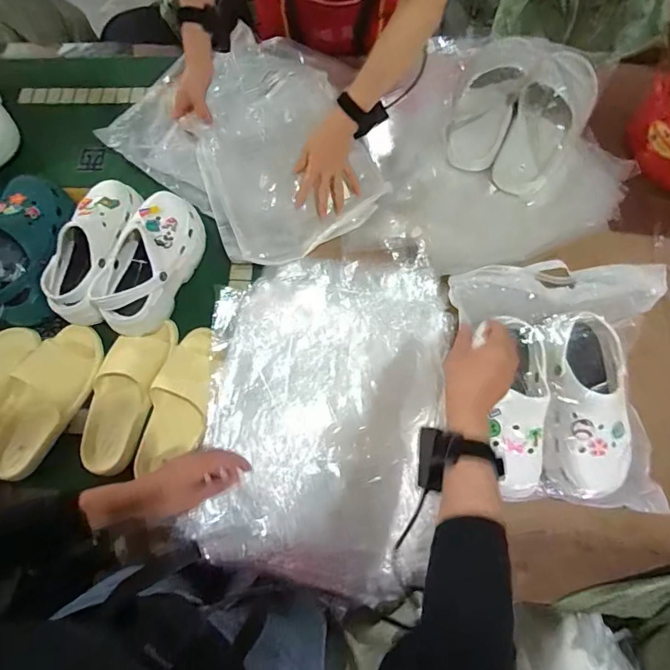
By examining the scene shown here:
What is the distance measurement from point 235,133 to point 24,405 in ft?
1.889

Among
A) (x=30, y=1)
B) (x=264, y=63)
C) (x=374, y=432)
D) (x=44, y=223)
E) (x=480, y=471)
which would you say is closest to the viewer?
(x=480, y=471)

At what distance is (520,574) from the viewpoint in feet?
1.977

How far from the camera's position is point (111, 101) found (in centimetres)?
84.3

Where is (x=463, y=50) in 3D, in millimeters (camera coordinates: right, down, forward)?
(235, -521, 762)

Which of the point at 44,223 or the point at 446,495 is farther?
the point at 44,223

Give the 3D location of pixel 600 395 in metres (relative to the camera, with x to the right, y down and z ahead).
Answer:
(0.342, 0.078, 0.550)

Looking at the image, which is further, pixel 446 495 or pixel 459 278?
pixel 459 278

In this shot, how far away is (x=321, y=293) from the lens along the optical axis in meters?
0.665

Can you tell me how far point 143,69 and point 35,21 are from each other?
1.211 ft

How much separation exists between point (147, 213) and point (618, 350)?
718 mm

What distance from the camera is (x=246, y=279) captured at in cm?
72.9

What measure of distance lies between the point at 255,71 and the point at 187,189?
275 millimetres

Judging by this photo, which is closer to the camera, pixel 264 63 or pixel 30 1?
pixel 264 63

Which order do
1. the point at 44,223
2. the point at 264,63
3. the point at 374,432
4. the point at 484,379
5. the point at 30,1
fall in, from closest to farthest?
the point at 484,379
the point at 374,432
the point at 44,223
the point at 264,63
the point at 30,1

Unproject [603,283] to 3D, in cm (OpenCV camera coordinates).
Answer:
(39.0, -7.6, 61.9)

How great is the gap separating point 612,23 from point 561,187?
2.169ft

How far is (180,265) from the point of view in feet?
2.202

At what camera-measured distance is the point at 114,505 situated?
0.434 metres

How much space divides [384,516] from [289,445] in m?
0.163

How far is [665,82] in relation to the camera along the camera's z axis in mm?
698

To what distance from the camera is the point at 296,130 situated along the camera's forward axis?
761 mm

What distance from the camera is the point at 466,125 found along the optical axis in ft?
2.390
